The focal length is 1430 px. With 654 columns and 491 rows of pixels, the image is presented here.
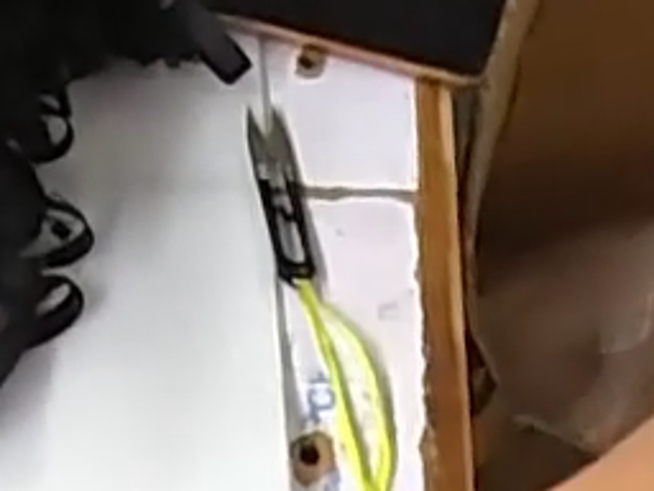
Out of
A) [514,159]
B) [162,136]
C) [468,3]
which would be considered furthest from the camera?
[514,159]

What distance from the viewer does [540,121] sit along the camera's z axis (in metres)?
1.29

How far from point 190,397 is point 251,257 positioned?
0.248ft

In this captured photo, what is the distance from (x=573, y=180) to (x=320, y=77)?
621 mm

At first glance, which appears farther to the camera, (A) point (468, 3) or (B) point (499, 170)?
(B) point (499, 170)

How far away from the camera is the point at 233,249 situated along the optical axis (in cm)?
68.2

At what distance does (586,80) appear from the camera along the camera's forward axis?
126.0 cm

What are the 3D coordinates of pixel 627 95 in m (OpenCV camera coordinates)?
(0.249, -0.125, 1.273)

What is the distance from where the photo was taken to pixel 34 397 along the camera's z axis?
2.101 ft

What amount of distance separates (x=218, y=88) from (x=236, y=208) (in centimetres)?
7.1

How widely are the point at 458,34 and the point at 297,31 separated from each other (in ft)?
0.30

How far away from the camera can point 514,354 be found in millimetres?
1420

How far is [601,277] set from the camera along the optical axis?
1373mm

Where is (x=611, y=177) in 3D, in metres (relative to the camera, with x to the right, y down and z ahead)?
(0.247, -0.059, 1.325)

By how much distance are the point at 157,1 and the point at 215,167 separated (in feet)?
0.29

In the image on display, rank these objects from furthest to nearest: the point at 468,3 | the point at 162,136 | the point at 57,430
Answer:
1. the point at 468,3
2. the point at 162,136
3. the point at 57,430

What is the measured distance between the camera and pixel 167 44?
0.73m

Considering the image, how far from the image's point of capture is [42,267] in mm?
674

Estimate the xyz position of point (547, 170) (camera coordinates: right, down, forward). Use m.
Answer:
(0.193, -0.066, 1.325)

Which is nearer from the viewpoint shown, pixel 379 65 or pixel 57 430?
pixel 57 430

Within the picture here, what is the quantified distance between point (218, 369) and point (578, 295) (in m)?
0.78

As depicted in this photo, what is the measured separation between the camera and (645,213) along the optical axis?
1341 mm

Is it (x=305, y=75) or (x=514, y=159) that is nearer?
(x=305, y=75)
